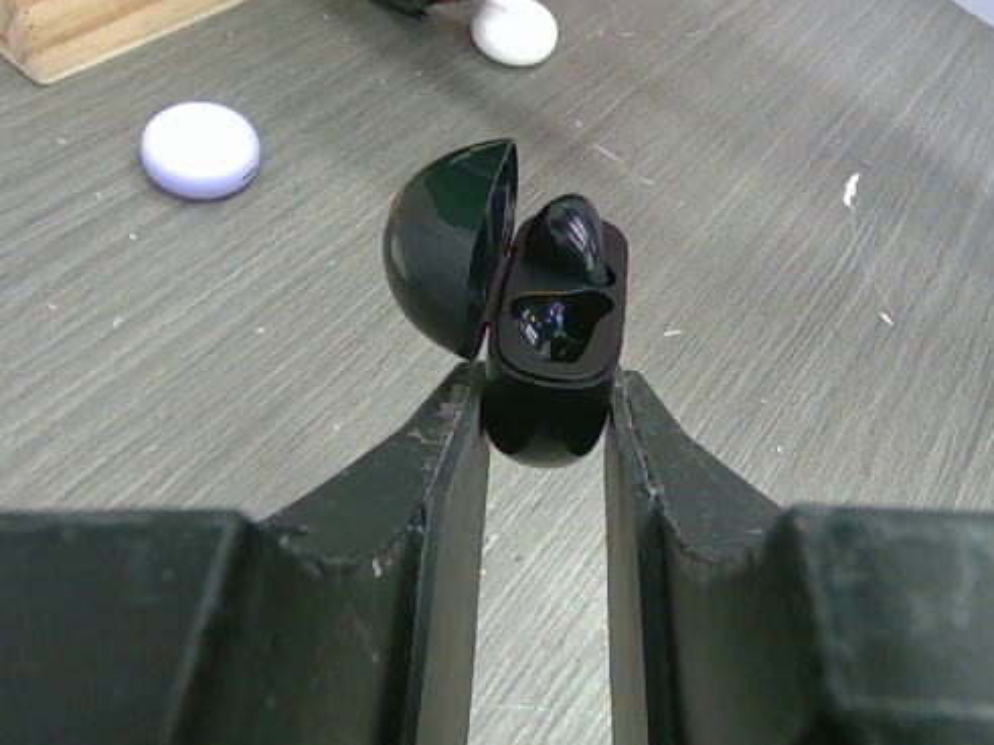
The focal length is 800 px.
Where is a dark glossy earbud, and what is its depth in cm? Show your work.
Location: (565, 233)
Edges: (527, 240), (602, 240)
Size in pixels = 602 − 527 = 75 px
True size ≈ 1.2 cm
Distance from the camera = focal length × true size ÷ size in pixels = 800 × 1.2 ÷ 75 = 12.8 cm
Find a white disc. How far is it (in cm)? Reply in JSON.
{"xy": [201, 148], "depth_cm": 34.2}
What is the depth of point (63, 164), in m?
0.342
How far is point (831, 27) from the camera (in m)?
0.564
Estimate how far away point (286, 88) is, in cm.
40.0
